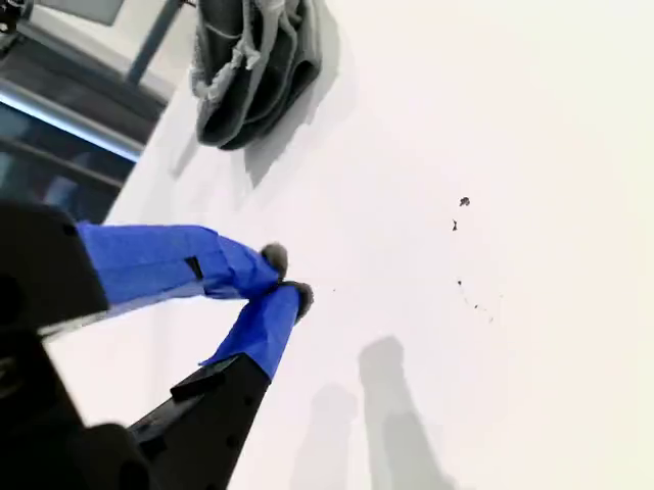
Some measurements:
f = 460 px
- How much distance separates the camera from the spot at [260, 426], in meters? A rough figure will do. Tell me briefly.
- The spot at [260, 426] appears at a camera distance of 0.20 m.
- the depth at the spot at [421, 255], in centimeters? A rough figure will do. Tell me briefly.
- Relative to the camera, the spot at [421, 255] sits at a depth of 16 cm.
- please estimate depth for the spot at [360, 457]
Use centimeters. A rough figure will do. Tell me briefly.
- Measured from the camera, the spot at [360, 457] is 15 cm away.
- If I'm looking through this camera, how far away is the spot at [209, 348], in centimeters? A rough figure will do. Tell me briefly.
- From where the picture was taken, the spot at [209, 348] is about 27 cm away.
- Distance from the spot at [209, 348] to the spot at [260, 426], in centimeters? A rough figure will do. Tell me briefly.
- The spot at [209, 348] lies at a distance from the spot at [260, 426] of about 8 cm.
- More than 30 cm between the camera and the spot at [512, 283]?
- No
